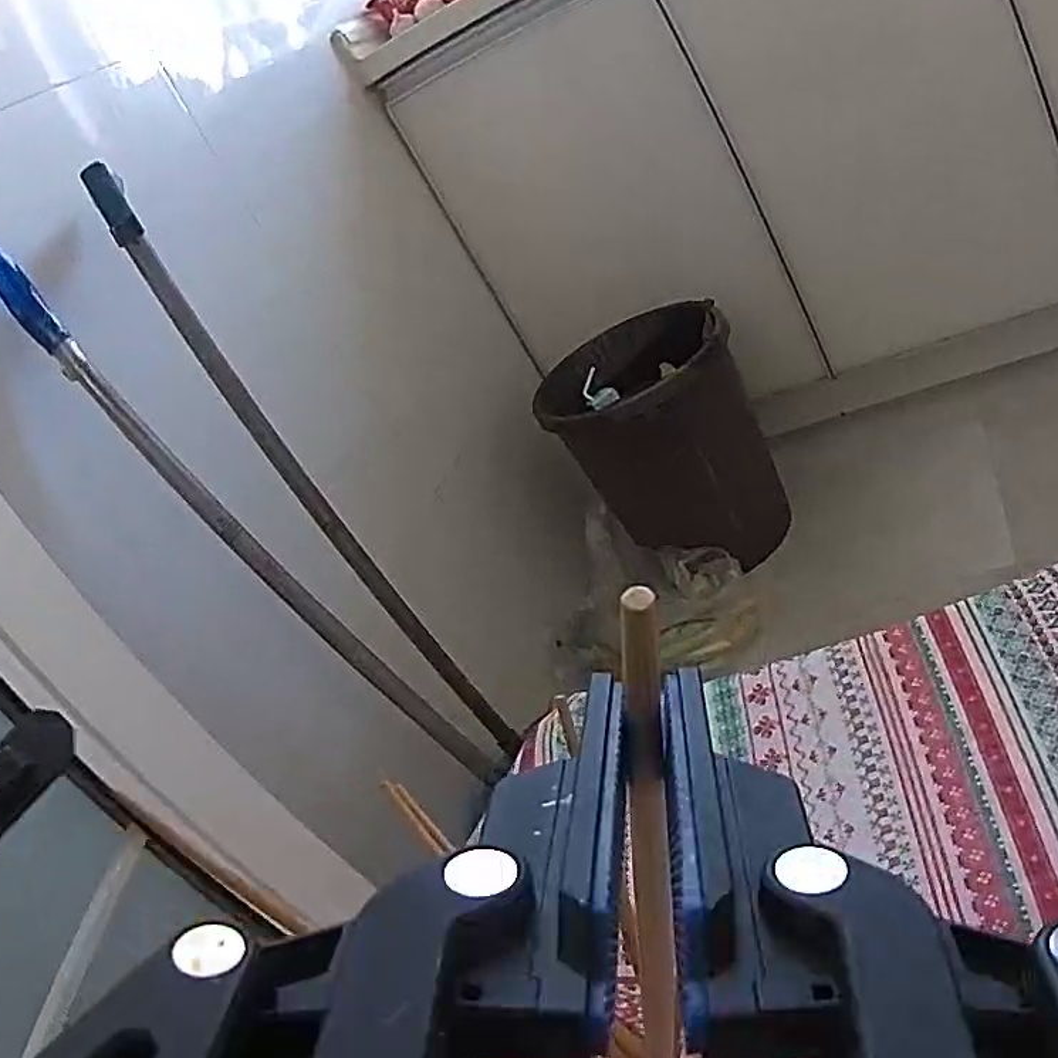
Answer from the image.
Which edge of the photo, right or left, is the woven patterned cloth at pixel (1051,744) farther from?
A) right B) left

B

Which way should the woven patterned cloth at pixel (1051,744) be pushed to move it toward the nearest side edge of the photo, left or right?
A) right B) left

A

